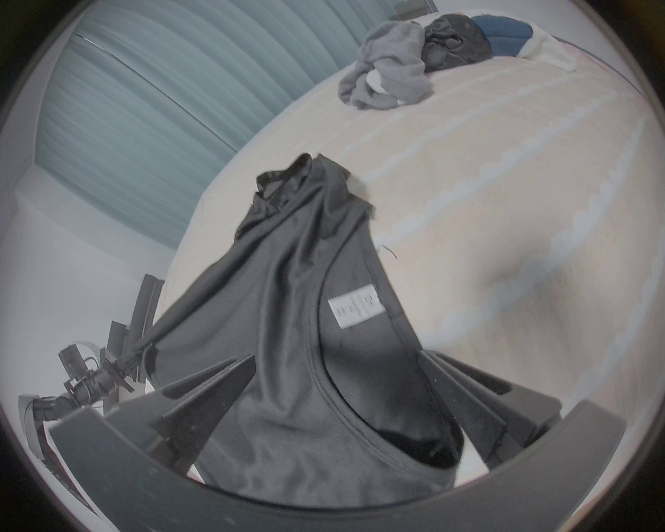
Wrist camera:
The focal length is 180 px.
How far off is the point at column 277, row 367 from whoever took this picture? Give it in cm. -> About 12.9 cm.
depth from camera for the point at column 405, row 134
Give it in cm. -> The point at column 405, row 134 sits about 16.4 cm away.
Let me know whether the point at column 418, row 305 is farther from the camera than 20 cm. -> nope
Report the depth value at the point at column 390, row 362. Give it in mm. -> Its depth is about 94 mm.
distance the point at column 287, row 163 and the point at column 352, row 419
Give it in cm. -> Estimated: 37.3 cm.
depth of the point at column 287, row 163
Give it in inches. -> It's roughly 12.1 in from the lens.
